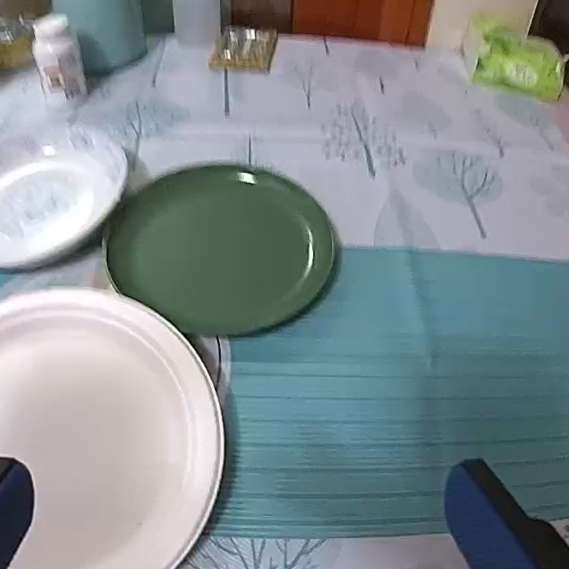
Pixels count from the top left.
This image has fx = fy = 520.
I'm curious how wide the green plate is. Answer in centimetres.
Answer: 18.2 centimetres
For this image, determine the depth of the green wipes pack. Answer in centimetres.
Answer: 56.3 centimetres
